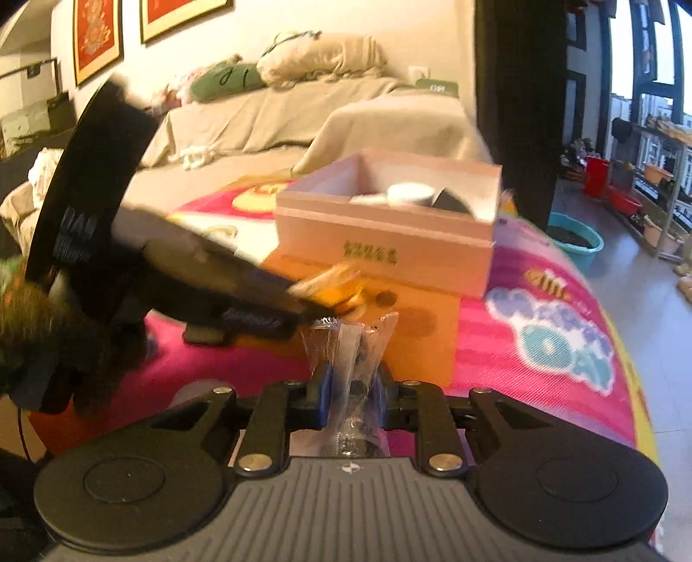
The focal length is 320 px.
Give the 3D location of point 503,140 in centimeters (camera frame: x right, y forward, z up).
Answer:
(46.0, 82.2, 45.8)

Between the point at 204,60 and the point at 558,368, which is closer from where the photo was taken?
the point at 558,368

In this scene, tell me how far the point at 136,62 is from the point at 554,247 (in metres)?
2.229

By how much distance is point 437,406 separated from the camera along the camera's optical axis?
83 millimetres

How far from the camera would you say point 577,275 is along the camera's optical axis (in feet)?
1.025

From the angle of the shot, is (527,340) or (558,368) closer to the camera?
(558,368)

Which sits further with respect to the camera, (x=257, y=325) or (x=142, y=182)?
(x=142, y=182)

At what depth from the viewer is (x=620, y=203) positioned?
5.841ft

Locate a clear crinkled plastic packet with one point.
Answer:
(350, 346)

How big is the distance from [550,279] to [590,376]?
4.65 inches

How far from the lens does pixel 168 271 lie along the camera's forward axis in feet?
0.378

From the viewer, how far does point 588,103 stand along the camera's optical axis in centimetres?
233.9

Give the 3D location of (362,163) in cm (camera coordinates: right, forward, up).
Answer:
(1.6, 42.9, 18.2)

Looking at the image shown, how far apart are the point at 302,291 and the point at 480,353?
0.126 meters

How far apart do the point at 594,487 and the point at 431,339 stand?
0.184 meters

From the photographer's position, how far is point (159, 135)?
50.41 inches

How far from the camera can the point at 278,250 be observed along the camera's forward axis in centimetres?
33.7

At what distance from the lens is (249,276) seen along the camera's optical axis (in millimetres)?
164

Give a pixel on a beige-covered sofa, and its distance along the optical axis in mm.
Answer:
(268,116), 1126 mm
